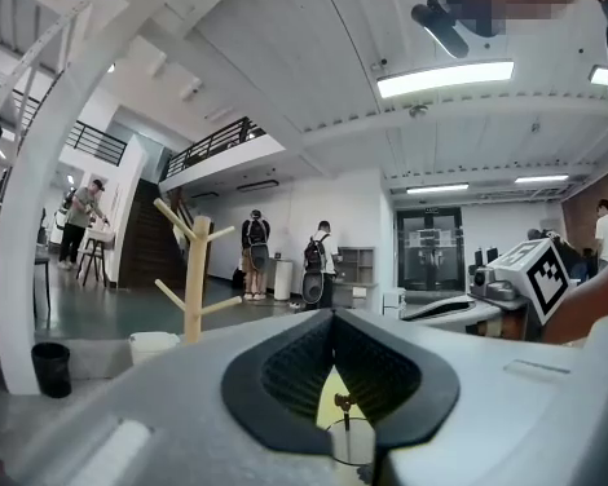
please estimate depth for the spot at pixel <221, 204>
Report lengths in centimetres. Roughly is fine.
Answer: ~578 cm.
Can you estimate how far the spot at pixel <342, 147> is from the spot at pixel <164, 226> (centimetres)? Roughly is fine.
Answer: ~473 cm.
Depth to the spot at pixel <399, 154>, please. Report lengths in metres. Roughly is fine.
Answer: ~3.01 m.
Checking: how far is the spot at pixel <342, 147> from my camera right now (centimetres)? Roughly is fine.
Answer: ~308 cm.
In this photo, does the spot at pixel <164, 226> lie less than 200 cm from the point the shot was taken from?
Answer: No.
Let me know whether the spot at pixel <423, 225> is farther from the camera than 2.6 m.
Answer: Yes.
